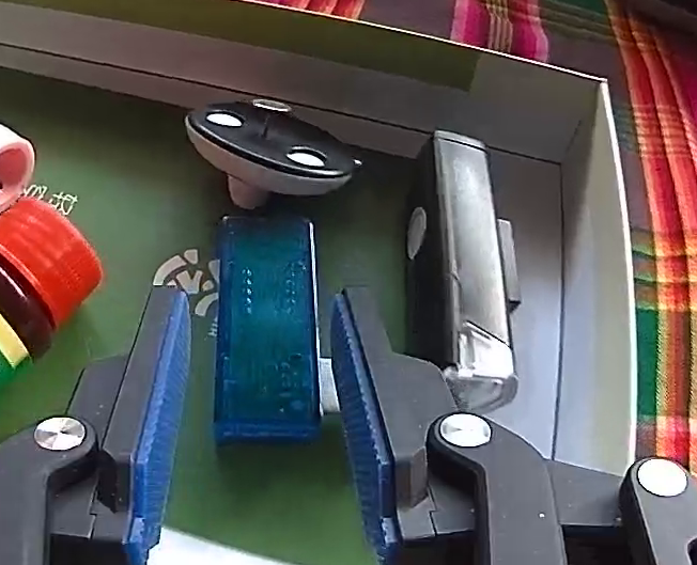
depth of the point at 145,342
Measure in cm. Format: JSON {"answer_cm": 9.9}
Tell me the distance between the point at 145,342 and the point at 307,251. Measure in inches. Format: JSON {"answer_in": 2.3}
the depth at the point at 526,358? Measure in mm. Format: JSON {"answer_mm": 162}
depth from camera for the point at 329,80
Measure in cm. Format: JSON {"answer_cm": 18.6}
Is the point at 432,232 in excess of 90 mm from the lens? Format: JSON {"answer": true}
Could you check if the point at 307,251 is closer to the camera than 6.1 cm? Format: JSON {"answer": false}
